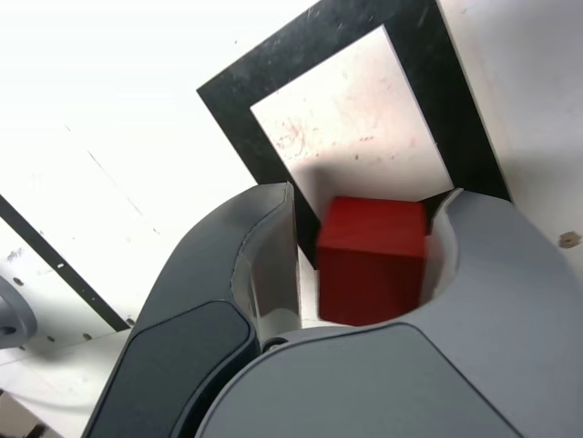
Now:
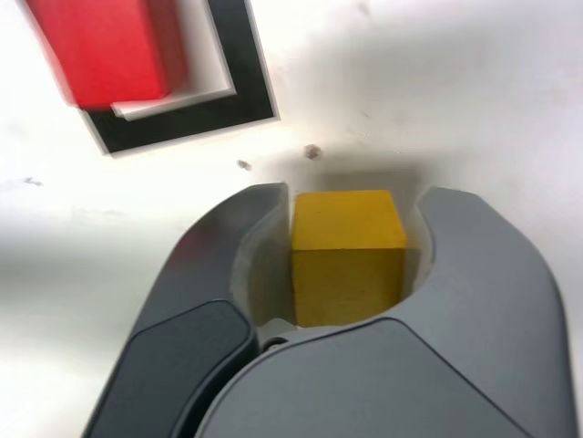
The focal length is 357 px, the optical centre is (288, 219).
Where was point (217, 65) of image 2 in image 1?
[432, 165]
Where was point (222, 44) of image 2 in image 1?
[439, 143]
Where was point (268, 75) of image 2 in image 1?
[500, 164]
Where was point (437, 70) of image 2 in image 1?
out of view
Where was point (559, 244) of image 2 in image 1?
out of view
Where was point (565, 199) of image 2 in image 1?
out of view
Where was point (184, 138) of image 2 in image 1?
hidden
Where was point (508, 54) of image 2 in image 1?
out of view
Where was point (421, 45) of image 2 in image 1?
out of view
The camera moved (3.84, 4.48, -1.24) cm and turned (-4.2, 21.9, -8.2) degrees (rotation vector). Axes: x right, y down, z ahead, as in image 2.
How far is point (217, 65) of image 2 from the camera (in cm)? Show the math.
Same point in image 1: (432, 165)
Lens distortion: small
With the camera's turn undone = (432, 165) rotated by (4.2, -21.9, 8.2) degrees = (297, 153)
Disparity in y = 153 - 65 = 88 px
Pixels from centre = 153 - 219 = -66 px
Depth = (focal length * move down - pixels from centre * move ahead) / disparity = (357 * 4.48 - (-66) * (-1.24)) / 88 = (1599.36 - 81.84) / 88 = 1517.52 / 88 = 17.2 cm
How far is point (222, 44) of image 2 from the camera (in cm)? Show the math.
Same point in image 1: (439, 143)
Lens distortion: small
With the camera's turn undone = (439, 143) rotated by (4.2, -21.9, 8.2) degrees = (306, 134)
Disparity in y = 134 - 44 = 90 px
Pixels from centre = 134 - 219 = -85 px
Depth = (focal length * move down - pixels from centre * move ahead) / disparity = (357 * 4.48 - (-85) * (-1.24)) / 90 = (1599.36 - 105.4) / 90 = 1493.96 / 90 = 16.6 cm
